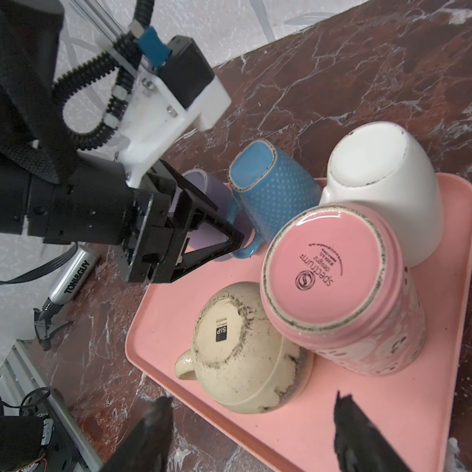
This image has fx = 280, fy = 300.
<question>After a 10 centimeters push forward along its pointing axis, is the end effector still shy of the pink mug @ 338,293?</question>
<answer>no</answer>
<question>Does the TCP fall short of the cup @ 380,171 after 20 centimeters along its heading?</question>
<answer>no</answer>
<question>How distant is the blue mug @ 275,190 from the gripper fingertips? Round it.</question>
<answer>19 centimeters</answer>
<question>Tell me the sideways distance I'd have to cover to line up with the cup @ 380,171. Round it.</question>
<answer>right by 9 centimeters</answer>
<question>wrist cam: the cup @ 380,171 above or below the jaws' center line, how far
Round it.</question>
<answer>up by 5 centimeters</answer>
<question>Can you confirm the jaws are lined up with the pink mug @ 338,293 to within 2 centimeters?</question>
<answer>no</answer>
